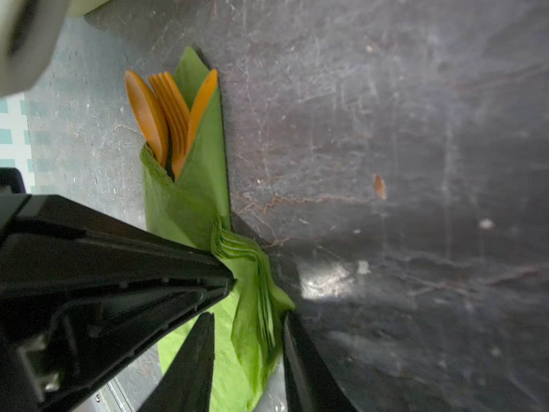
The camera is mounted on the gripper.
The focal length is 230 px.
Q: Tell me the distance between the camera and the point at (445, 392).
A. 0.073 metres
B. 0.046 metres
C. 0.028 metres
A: A. 0.073 metres
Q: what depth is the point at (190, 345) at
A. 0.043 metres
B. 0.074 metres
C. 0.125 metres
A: B. 0.074 metres
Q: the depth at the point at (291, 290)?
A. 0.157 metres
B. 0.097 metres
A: B. 0.097 metres
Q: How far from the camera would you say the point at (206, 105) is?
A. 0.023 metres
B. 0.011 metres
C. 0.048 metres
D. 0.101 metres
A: D. 0.101 metres
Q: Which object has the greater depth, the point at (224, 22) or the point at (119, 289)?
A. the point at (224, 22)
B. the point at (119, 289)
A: A. the point at (224, 22)
